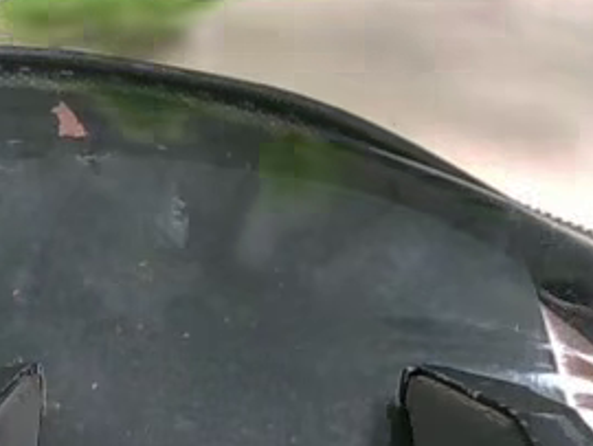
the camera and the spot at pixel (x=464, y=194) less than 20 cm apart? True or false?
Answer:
True.
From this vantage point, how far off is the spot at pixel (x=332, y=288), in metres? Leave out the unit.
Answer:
0.126
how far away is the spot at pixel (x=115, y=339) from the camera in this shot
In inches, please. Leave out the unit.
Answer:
4.6
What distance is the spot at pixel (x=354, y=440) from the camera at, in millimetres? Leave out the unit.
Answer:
109
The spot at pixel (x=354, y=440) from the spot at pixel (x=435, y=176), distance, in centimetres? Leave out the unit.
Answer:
4.9
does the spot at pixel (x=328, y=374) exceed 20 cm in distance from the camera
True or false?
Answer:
False.
